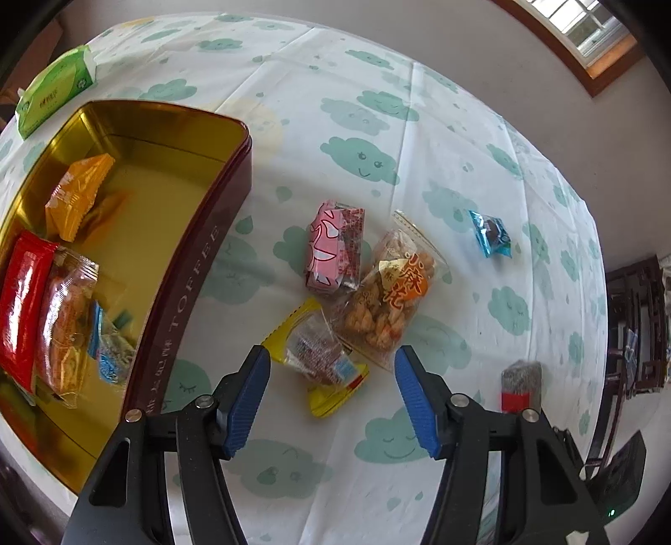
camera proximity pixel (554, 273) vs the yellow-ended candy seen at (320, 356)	yellow-ended candy seen at (320, 356)
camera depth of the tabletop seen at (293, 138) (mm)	181
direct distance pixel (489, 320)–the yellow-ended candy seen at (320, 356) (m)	0.154
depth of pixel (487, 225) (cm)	18.9
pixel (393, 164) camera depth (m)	0.201
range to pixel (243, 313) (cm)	14.5
